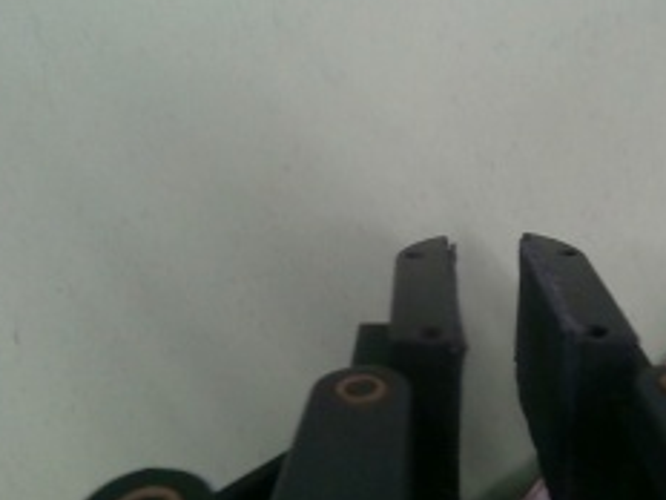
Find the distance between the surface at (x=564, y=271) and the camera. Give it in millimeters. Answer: 84 mm
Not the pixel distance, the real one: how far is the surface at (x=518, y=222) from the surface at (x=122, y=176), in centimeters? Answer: 9.3 cm
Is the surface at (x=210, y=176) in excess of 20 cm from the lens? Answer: no
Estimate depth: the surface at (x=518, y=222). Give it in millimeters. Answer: 126 mm
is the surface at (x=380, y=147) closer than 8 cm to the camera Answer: no
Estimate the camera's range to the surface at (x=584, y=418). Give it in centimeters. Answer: 7.1 cm
